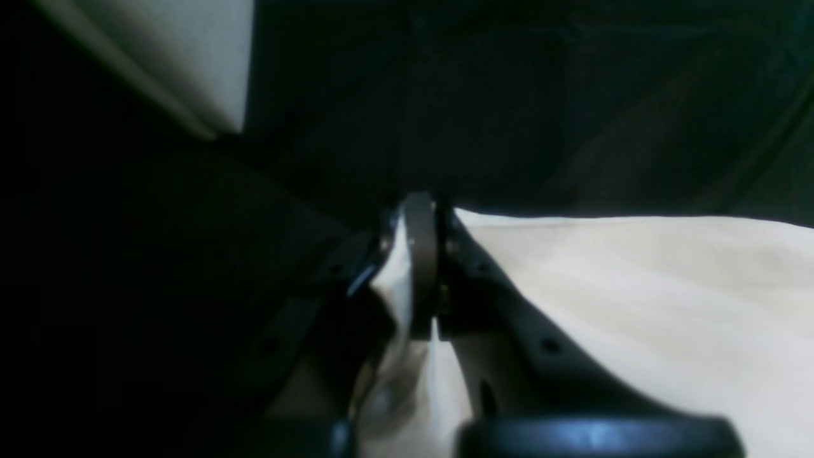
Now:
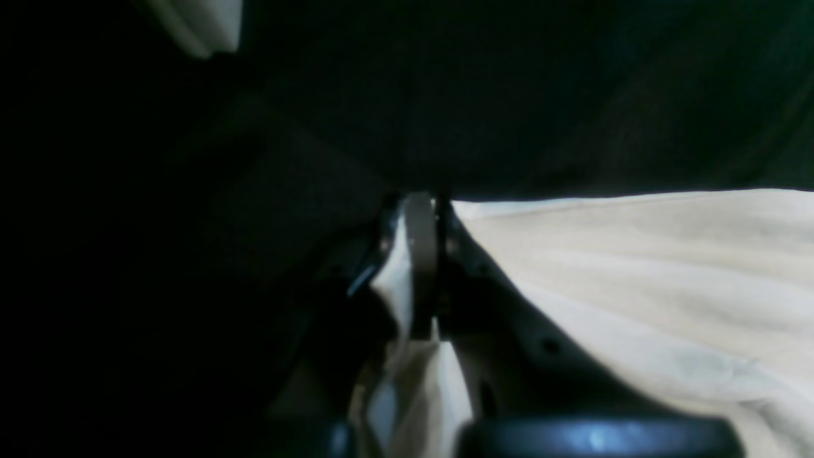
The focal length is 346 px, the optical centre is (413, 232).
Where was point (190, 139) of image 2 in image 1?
[205, 206]
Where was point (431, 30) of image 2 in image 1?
[417, 107]
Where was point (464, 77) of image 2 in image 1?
[446, 148]
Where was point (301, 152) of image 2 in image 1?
[303, 217]
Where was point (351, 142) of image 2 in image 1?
[347, 207]
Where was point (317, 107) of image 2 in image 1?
[317, 177]
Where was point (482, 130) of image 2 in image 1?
[463, 195]
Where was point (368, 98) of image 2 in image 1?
[362, 168]
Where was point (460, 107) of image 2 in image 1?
[443, 175]
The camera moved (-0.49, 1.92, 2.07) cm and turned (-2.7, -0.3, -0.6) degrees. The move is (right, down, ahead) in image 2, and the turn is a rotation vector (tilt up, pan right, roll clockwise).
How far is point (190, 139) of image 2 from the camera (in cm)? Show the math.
In image 1: (205, 206)
Lens distortion: small
Corrected for the turn = (205, 206) rotated by (2.7, 0.3, 0.6) degrees = (207, 187)
Shift in y = 187 - 139 = 48 px
Pixels from centre = 187 - 232 = -45 px
Depth = (focal length · move down - pixels from centre · move ahead) / shift = (346 · 1.92 - (-45) · 2.07) / 48 = (664.32 - (-93.15)) / 48 = 757.47 / 48 = 15.8 cm
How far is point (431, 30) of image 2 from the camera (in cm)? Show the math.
In image 1: (417, 107)
Lens distortion: small
Corrected for the turn = (417, 107) rotated by (2.7, 0.3, 0.6) degrees = (420, 88)
Shift in y = 88 - 30 = 58 px
Pixels from centre = 88 - 232 = -144 px
Depth = (focal length · move down - pixels from centre · move ahead) / shift = (346 · 1.92 - (-144) · 2.07) / 58 = (664.32 - (-298.08)) / 58 = 962.4 / 58 = 16.6 cm
